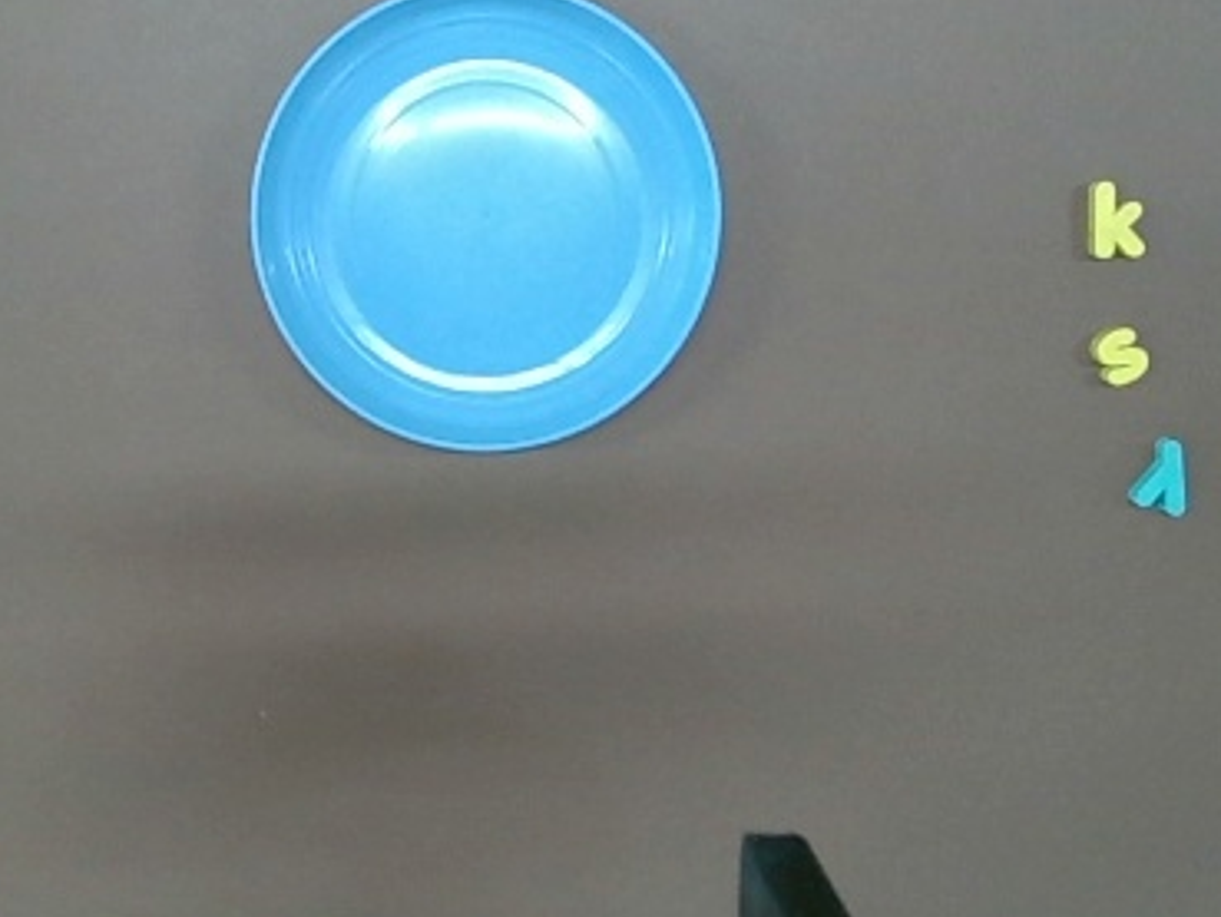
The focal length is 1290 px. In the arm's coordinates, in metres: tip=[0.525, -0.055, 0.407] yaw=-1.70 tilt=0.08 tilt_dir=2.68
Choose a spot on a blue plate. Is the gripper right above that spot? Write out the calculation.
Blue plate: pixel (484, 180)
Spot straight below the gripper: (449, 366)
Error right in the picture ~ 0.016 m
Error up in the picture ~ 0.080 m
Picture right, in the arm's axes = (cos(yaw), sin(yaw)) = (cos(-1.70), sin(-1.70)) = (-0.129, -0.992)
Picture up, in the arm's axes = (-sin(yaw), cos(yaw)) = (0.992, -0.129)
Move = error right * picture right + error up * picture up = 0.016 * (-0.129, -0.992) + 0.080 * (0.992, -0.129) = (0.077, -0.026) m
Goal = tip + move = (0.525, -0.055) + (0.077, -0.026) = (0.602, -0.081) m
Length of the move = sqrt(0.077**2 + (-0.026)**2) = 0.081 m
Lined up (within 0.02 m)? 0.081 >= 0.02, so no
